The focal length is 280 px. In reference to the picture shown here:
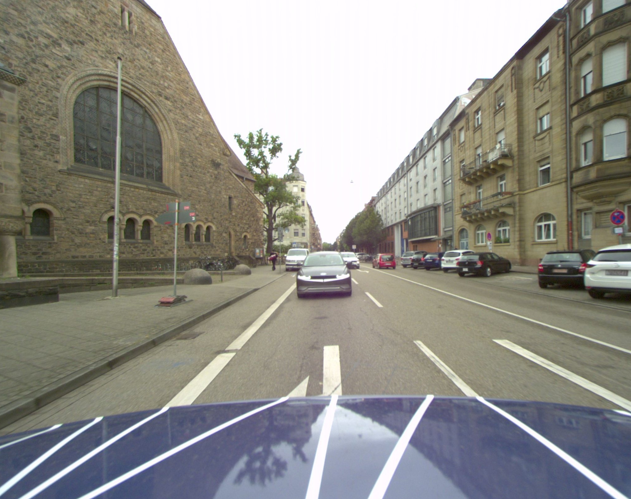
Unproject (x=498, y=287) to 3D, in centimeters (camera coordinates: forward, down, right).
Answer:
(1237, 177, 849)

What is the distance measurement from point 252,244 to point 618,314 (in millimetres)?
28439

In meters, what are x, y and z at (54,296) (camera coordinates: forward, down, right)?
(8.50, 1.32, -7.30)

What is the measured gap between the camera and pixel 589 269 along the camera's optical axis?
7.89 m

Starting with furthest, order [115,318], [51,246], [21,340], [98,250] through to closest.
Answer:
[98,250] > [51,246] > [115,318] > [21,340]

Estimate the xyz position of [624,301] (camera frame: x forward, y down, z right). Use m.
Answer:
(8.13, 1.65, 9.71)

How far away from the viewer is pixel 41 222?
15.6m

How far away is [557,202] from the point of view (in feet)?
54.7

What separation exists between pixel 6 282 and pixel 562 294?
1839 cm

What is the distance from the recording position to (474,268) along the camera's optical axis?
50.3 feet

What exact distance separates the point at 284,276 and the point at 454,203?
2213 centimetres

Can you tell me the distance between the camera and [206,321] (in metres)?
7.35

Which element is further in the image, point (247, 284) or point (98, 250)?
point (98, 250)

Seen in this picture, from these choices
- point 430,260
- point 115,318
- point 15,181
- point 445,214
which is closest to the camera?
point 115,318

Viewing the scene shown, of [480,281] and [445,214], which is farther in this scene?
[445,214]

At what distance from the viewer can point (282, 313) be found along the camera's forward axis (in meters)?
8.08

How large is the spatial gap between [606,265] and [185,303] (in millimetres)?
12594

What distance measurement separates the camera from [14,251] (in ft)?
30.4

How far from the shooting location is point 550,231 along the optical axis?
18761 millimetres

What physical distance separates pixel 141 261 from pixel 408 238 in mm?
42768

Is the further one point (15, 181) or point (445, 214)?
point (445, 214)

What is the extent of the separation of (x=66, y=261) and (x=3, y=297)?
10.2 m

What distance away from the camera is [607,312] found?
732 centimetres
